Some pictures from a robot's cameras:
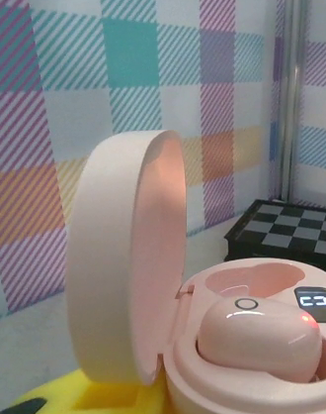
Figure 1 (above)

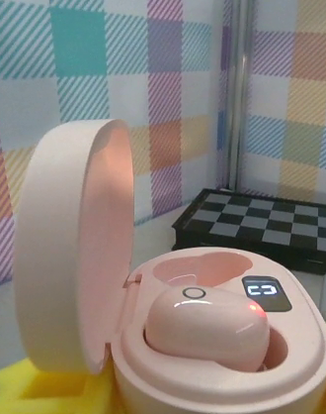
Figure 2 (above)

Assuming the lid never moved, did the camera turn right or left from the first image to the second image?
right
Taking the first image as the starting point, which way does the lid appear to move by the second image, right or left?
left
